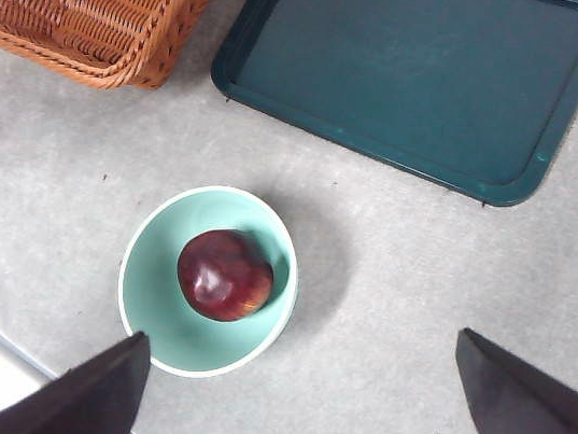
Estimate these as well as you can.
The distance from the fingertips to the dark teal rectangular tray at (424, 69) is 29.2 centimeters.
